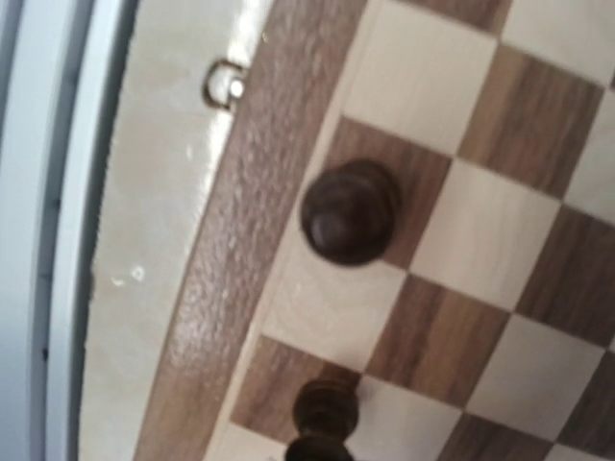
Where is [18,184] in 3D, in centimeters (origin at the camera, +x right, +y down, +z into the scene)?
(-10.2, -1.7, 16.1)

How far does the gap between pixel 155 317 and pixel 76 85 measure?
84 millimetres

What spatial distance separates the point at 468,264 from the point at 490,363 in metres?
0.03

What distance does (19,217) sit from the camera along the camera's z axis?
6.42 inches

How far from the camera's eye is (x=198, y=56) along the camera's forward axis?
145 mm

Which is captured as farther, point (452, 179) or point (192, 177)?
point (192, 177)

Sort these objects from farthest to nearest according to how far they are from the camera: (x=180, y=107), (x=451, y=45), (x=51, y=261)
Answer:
1. (x=51, y=261)
2. (x=180, y=107)
3. (x=451, y=45)

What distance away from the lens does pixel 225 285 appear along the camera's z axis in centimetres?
13.1

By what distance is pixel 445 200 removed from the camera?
118 mm

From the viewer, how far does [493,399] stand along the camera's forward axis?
0.12 m

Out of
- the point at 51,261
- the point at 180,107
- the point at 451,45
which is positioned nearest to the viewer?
the point at 451,45

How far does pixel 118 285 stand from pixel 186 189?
0.04 meters

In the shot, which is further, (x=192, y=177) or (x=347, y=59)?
(x=192, y=177)

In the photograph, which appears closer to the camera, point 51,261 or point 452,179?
point 452,179

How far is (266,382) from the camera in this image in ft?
0.44

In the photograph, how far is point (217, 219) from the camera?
128 mm

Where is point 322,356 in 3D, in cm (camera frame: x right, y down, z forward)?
(0.5, 3.4, 13.0)

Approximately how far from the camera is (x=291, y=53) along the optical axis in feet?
0.38

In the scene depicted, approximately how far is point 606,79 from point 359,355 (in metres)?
0.10

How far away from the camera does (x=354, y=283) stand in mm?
125

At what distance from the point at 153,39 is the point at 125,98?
0.02m

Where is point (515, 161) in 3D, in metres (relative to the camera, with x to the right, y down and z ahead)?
(0.052, -0.017, 0.113)

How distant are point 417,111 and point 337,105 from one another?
0.064 ft
